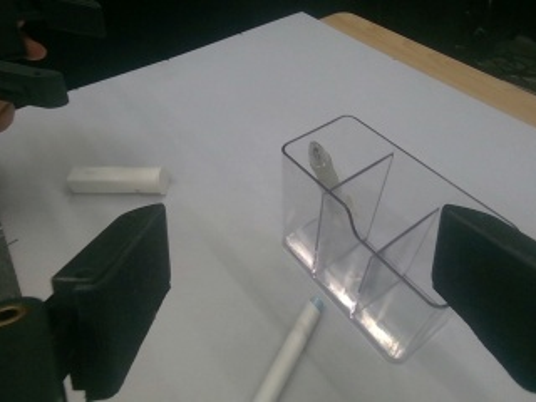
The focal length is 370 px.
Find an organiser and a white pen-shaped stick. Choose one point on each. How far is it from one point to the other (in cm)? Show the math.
Organiser: pixel (365, 196), depth: about 24.9 cm
White pen-shaped stick: pixel (293, 344), depth: about 24.3 cm
Offset in the image plane: about 11.0 cm
Depth offset = 24.9 - 24.3 = 0.6 cm
Straight-line distance = sqrt(offset in the image plane^2 + depth offset^2) = sqrt(11.0^2 + 0.6^2) = 11.0 cm
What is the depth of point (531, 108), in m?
0.45
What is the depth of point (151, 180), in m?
0.33
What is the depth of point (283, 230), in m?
0.29
